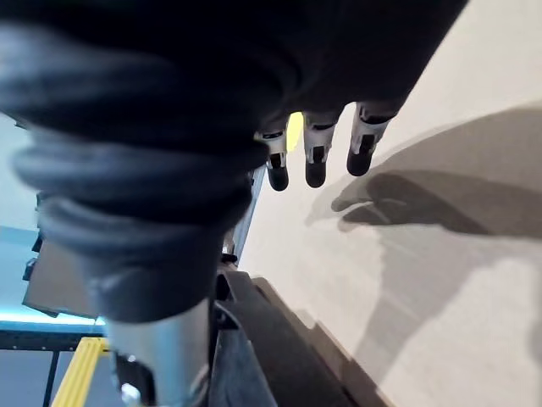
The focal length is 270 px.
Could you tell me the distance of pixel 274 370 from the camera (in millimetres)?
120

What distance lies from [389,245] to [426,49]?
0.357 feet

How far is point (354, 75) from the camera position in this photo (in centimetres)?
7.6

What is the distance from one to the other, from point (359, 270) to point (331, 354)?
57 mm

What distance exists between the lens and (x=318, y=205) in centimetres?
22.8

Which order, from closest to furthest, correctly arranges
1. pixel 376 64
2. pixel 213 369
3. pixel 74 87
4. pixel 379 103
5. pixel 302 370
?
pixel 74 87 < pixel 376 64 < pixel 379 103 < pixel 302 370 < pixel 213 369

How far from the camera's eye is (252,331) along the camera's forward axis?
0.14m

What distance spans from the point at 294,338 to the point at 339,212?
0.327 feet

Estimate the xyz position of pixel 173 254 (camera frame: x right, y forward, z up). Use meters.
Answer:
(-0.021, 0.065, -0.009)

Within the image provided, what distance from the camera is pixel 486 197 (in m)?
0.12

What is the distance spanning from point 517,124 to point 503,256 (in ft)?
0.20

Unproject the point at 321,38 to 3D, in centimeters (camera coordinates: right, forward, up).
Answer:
(1.4, 5.9, 3.9)

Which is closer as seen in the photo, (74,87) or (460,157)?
(74,87)

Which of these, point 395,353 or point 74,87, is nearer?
point 74,87

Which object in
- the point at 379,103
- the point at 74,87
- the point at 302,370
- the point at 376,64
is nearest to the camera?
the point at 74,87

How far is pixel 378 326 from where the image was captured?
0.487 ft

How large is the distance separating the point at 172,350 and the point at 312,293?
0.14 m

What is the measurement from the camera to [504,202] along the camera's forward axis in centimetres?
11.4

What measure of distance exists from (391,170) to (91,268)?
0.17 metres

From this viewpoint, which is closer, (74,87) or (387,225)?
(74,87)

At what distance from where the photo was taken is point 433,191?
143 mm

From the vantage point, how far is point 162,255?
64 millimetres

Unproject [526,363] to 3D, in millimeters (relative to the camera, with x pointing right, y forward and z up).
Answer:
(97, 94, -53)
